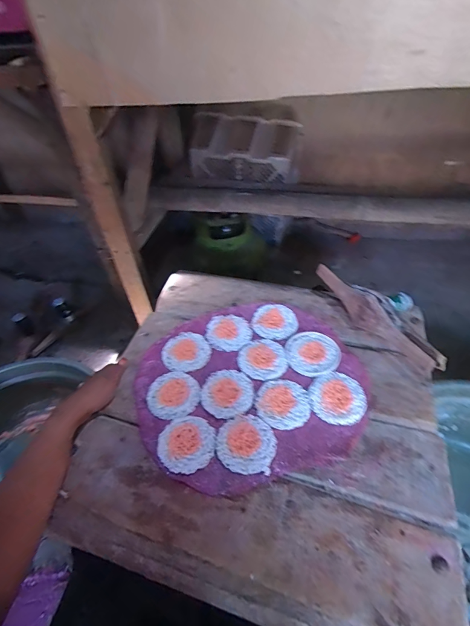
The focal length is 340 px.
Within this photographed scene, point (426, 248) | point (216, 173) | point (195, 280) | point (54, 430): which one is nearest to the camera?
point (54, 430)

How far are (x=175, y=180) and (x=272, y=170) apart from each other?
0.372 m

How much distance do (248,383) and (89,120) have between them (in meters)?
0.555

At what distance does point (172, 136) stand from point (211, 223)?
418 mm

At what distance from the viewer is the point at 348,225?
141.7 cm

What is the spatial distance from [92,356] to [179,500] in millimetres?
753

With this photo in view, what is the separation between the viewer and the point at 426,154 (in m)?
1.224

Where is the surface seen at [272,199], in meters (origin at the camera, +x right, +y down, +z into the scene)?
(0.101, -0.307, 0.932)

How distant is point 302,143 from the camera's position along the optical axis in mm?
1212

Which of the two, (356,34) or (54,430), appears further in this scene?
(356,34)

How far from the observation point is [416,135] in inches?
47.29

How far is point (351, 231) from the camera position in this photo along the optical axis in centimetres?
142.0

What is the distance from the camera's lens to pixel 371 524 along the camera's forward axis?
0.402 meters

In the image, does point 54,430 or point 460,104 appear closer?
point 54,430

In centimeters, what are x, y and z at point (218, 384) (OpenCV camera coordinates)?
(-2.6, 11.3, 54.5)

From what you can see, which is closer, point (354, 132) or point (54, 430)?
point (54, 430)

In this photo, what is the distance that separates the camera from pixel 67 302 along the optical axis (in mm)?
1104

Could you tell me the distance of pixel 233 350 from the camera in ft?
1.948

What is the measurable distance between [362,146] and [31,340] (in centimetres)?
130.9

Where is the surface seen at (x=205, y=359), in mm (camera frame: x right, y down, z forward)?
(-51, 79, 584)

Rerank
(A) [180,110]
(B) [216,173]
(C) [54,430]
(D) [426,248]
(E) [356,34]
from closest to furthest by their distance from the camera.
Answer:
(C) [54,430], (E) [356,34], (B) [216,173], (A) [180,110], (D) [426,248]

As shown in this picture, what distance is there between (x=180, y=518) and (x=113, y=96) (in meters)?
0.695

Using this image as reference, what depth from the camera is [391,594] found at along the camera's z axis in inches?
14.13
